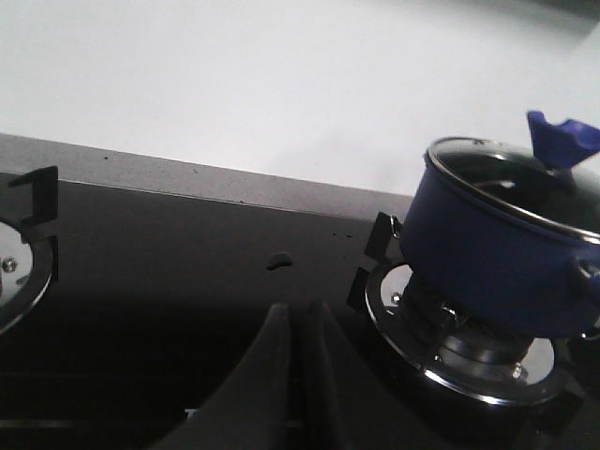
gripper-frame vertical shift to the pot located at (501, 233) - 4.5 centimeters down.
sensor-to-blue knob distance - 30.6 centimeters.
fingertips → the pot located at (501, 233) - 21.3 centimeters.
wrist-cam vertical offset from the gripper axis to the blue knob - 0.2 centimeters up.
